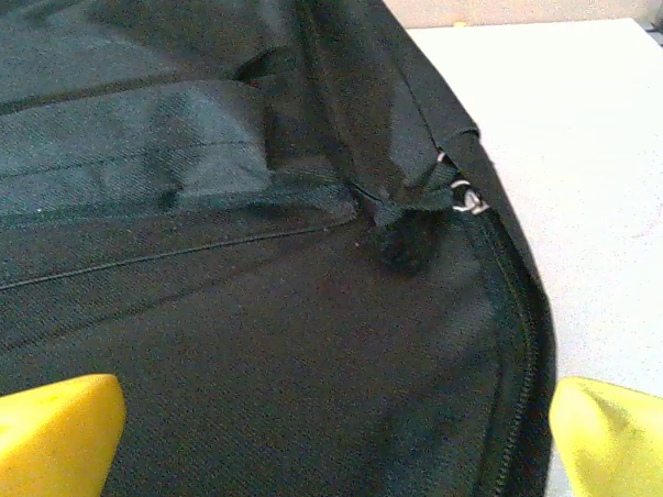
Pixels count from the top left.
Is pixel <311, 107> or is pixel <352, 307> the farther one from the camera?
pixel <311, 107>
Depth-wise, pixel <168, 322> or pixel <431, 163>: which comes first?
pixel <168, 322>
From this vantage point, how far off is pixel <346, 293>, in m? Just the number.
0.164
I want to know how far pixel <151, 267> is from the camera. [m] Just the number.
0.170
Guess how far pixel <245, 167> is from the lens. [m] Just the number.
0.169
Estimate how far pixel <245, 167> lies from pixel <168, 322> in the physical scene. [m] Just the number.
0.065
